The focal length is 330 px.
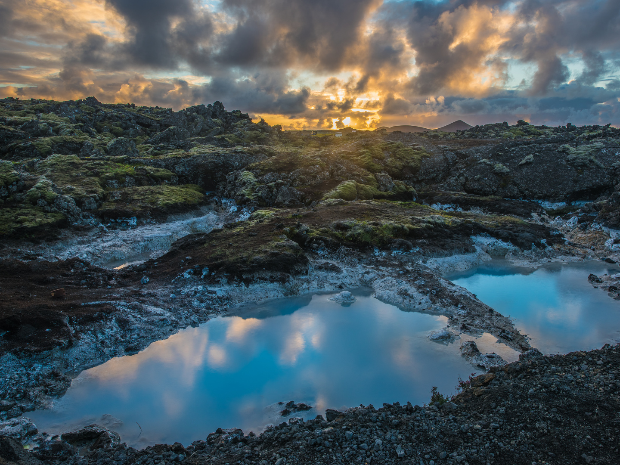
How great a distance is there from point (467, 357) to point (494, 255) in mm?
22229

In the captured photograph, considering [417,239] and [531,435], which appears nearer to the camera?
[531,435]

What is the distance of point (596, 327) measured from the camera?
888 inches

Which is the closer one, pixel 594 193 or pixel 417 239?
pixel 417 239

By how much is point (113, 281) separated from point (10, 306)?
8264mm

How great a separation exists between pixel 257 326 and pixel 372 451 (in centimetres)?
1417

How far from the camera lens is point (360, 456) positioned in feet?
37.8

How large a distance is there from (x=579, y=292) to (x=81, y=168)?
239 ft

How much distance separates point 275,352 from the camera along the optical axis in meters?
21.0

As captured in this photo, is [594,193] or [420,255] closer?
[420,255]

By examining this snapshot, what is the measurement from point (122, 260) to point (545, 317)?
1614 inches

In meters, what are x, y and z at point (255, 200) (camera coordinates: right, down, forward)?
(-9.38, -5.57, 57.61)

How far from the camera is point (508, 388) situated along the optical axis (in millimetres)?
14684

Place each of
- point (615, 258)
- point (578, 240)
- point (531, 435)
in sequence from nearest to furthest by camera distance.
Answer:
1. point (531, 435)
2. point (615, 258)
3. point (578, 240)

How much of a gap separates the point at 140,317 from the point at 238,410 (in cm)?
1158

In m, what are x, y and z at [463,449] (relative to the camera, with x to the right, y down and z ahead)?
(5.41, 7.62, 11.36)

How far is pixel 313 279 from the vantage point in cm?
3062

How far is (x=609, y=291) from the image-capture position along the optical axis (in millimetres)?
27886

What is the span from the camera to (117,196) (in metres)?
51.4

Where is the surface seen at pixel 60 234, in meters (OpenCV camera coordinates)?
(-28.30, 0.17, 38.63)

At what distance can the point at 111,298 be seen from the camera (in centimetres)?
2533

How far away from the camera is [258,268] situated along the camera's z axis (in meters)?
29.5

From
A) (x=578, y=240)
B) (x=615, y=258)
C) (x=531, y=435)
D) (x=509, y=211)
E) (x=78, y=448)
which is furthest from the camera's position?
(x=509, y=211)
